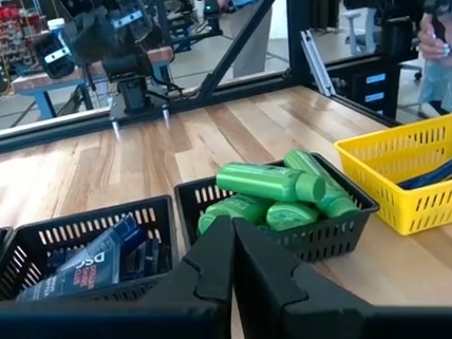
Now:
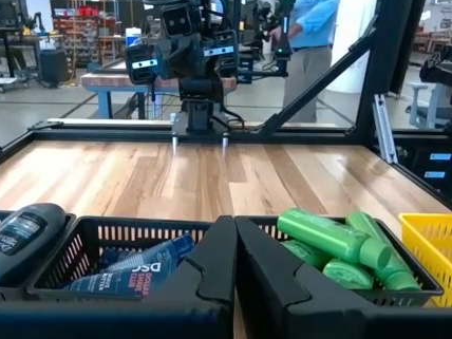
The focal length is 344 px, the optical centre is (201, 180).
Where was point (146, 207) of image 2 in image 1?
[94, 199]
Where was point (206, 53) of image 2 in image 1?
[116, 25]
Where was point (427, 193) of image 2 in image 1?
[365, 116]
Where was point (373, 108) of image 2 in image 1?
[302, 45]
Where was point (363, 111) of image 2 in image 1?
[294, 51]
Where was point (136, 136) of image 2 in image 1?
[75, 130]
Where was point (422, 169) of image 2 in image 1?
[362, 94]
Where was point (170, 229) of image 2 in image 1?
[113, 216]
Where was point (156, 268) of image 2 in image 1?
[100, 259]
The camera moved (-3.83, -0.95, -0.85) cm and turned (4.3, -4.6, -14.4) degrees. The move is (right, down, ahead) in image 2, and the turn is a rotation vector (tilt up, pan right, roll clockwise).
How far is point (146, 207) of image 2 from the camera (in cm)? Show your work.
Same point in image 1: (94, 199)
Lens distortion: small
With the camera's turn undone = (94, 199) rotated by (-4.3, 4.6, 14.4) degrees = (118, 201)
Disparity in x = 118 - 146 = -28 px
Pixels from centre = 118 - 201 = -83 px
Depth = (focal length * move right - pixels from centre * move ahead) / disparity = (344 * (-3.83) - (-83) * (-0.85)) / (-28) = (-1317.52 - 70.55) / (-28) = -1388.07 / (-28) = 49.6 cm
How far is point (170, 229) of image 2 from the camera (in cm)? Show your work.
Same point in image 1: (113, 216)
Lens distortion: small
With the camera's turn undone = (113, 216) rotated by (-4.3, 4.6, 14.4) degrees = (132, 222)
Disparity in x = 132 - 170 = -38 px
Pixels from centre = 132 - 201 = -69 px
Depth = (focal length * move right - pixels from centre * move ahead) / disparity = (344 * (-3.83) - (-69) * (-0.85)) / (-38) = (-1317.52 - 58.65) / (-38) = -1376.17 / (-38) = 36.2 cm
